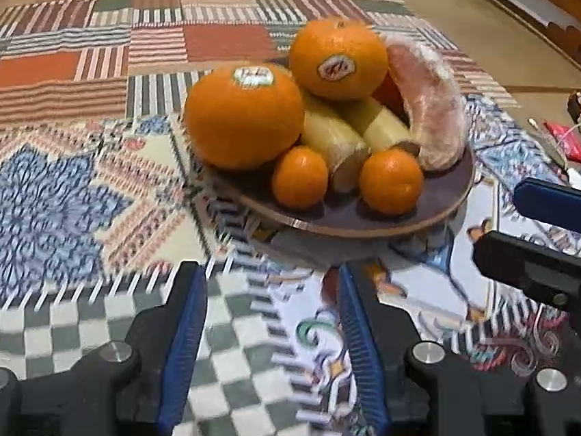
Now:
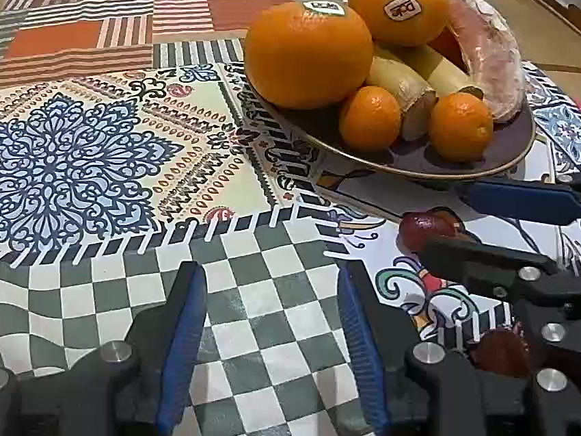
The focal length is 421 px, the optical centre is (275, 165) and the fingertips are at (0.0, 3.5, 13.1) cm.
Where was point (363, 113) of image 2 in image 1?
[290, 175]
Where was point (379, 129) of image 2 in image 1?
[303, 191]
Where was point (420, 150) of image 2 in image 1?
[352, 203]
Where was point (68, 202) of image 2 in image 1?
[32, 253]
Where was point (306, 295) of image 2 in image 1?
[231, 343]
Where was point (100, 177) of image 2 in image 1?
[60, 229]
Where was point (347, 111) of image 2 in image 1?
[278, 171]
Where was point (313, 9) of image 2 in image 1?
[241, 81]
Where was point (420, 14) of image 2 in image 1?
[353, 72]
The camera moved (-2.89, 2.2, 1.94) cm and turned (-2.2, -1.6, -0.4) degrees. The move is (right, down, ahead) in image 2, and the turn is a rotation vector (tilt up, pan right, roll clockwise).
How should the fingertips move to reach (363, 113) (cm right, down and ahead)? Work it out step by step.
Same point in image 1: (290, 175)
Lens distortion: small
Corrected for the turn = (290, 175) rotated by (2.2, 1.6, 0.4) degrees = (302, 159)
Parallax in x = 302 - 363 = -61 px
Pixels from centre = 302 - 275 = 27 px
Depth = (focal length × move right - pixels from centre × move ahead) / parallax = (421 × (-2.89) - 27 × 1.94) / (-61) = (-1216.69 - 52.38) / (-61) = -1269.07 / (-61) = 20.8 cm
Right of the camera = (x - centre x) × depth / focal length = (363 - 275) × 20.8 / 421 = 4.3 cm
Down from the camera = (y - centre y) × depth / focal length = (113 - 165) × 20.8 / 421 = -2.6 cm
Offset = (right, down, depth) - fingertips = (4.3, -2.6, 20.8) - (0.0, 3.5, 13.1) = (4.3, -6.1, 7.7) cm
Is that point where the fingertips would close? no
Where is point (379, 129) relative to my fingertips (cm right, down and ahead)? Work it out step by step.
Same point in image 1: (303, 191)
Lens distortion: small
Corrected for the turn = (303, 191) rotated by (2.2, 1.6, 0.4) degrees = (315, 175)
Parallax in x = 315 - 379 = -64 px
Pixels from centre = 315 - 275 = 40 px
Depth = (focal length × move right - pixels from centre × move ahead) / parallax = (421 × (-2.89) - 40 × 1.94) / (-64) = (-1216.69 - 77.6) / (-64) = -1294.29 / (-64) = 20.2 cm
Right of the camera = (x - centre x) × depth / focal length = (379 - 275) × 20.2 / 421 = 5.0 cm
Down from the camera = (y - centre y) × depth / focal length = (129 - 165) × 20.2 / 421 = -1.7 cm
Offset = (right, down, depth) - fingertips = (5.0, -1.7, 20.2) - (0.0, 3.5, 13.1) = (5.0, -5.2, 7.1) cm
Is that point where the fingertips would close? no
